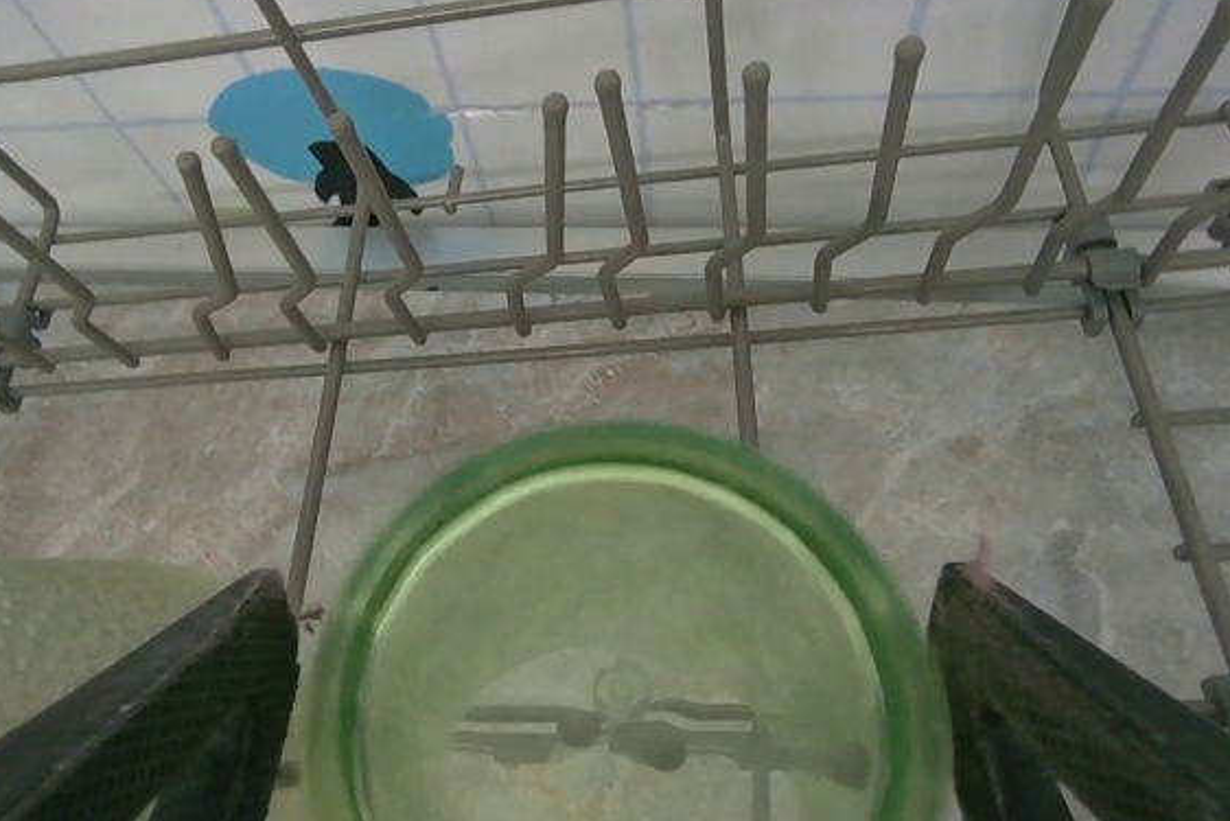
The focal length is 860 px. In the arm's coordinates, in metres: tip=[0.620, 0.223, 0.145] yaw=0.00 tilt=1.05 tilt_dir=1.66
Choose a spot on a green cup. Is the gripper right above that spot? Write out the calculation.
Green cup: at (620, 622)
Spot straight below the gripper: (626, 636)
Offset right in the picture ≈ -0.001 m
Offset up in the picture ≈ 0.001 m
Picture right, in the arm's axes = (cos(yaw), sin(yaw)) = (cos(0.00), sin(0.00)) = (1.000, 0.000)
Picture up, in the arm's axes = (-sin(yaw), cos(yaw)) = (0.000, 1.000)
Move = offset right · picture right + offset up · picture up = -0.001 · (1.000, 0.000) + 0.001 · (0.000, 1.000) = (-0.001, 0.001) m
Target = tip + move = (0.620, 0.223) + (-0.001, 0.001) = (0.619, 0.224) m
Distance to move = √((-0.001)² + 0.001²) = 0.001 m
Lined up (within 0.02 m)? 0.001 < 0.02, so yes
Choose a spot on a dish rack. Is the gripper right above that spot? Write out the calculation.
Dish rack: at (1106, 279)
Spot straight below the gripper: (626, 636)
Offset right in the picture ≈ 0.105 m
Offset up in the picture ≈ 0.092 m
Picture right, in the arm's axes = (cos(yaw), sin(yaw)) = (cos(0.00), sin(0.00)) = (1.000, 0.000)
Picture up, in the arm's axes = (-sin(yaw), cos(yaw)) = (0.000, 1.000)
Move = offset right · picture right + offset up · picture up = 0.105 · (1.000, 0.000) + 0.092 · (0.000, 1.000) = (0.105, 0.092) m
Target = tip + move = (0.620, 0.223) + (0.105, 0.092) = (0.725, 0.315) m
Distance to move = √(0.105² + 0.092²) = 0.140 m
Lined up (within 0.02 m)? 0.140 ≥ 0.02, so no
